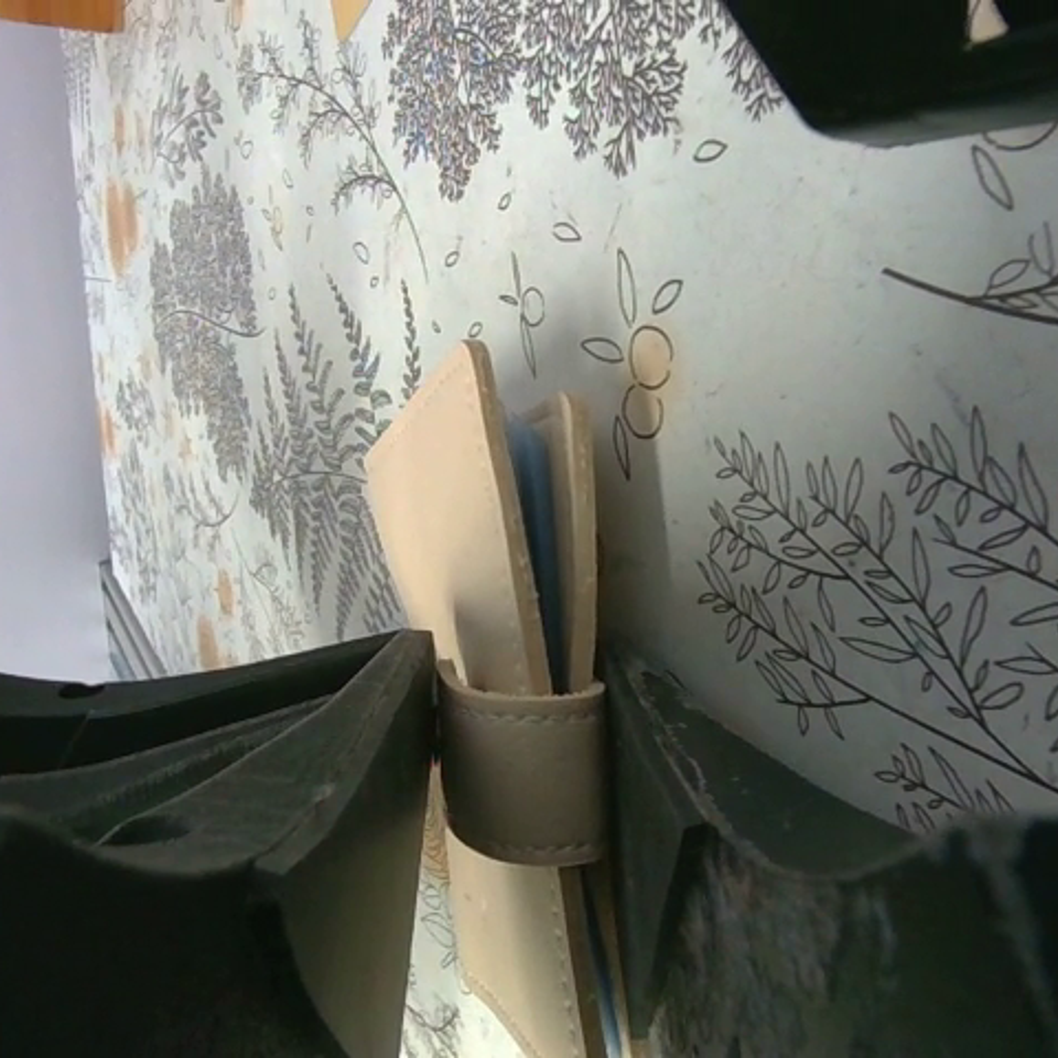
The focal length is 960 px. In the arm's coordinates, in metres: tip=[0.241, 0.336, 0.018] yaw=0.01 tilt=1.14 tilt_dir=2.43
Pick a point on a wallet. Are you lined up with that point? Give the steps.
Wallet: at (483, 501)
Spot straight below the gripper: (517, 656)
Gap right in the image ≈ 0.004 m
Gap up in the image ≈ 0.026 m
Image right, in the arm's axes = (cos(yaw), sin(yaw)) = (cos(0.01), sin(0.01)) = (1.000, 0.010)
Image up, in the arm's axes = (-sin(yaw), cos(yaw)) = (-0.010, 1.000)
Move = gap right * image right + gap up * image up = 0.004 * (1.000, 0.010) + 0.026 * (-0.010, 1.000) = (0.004, 0.026) m
New position = tip + move = (0.241, 0.336) + (0.004, 0.026) = (0.245, 0.362) m
Distance to move = sqrt(0.004^2 + 0.026^2) = 0.026 m
Lined up (within 0.02 m)? 0.026 >= 0.02, so no
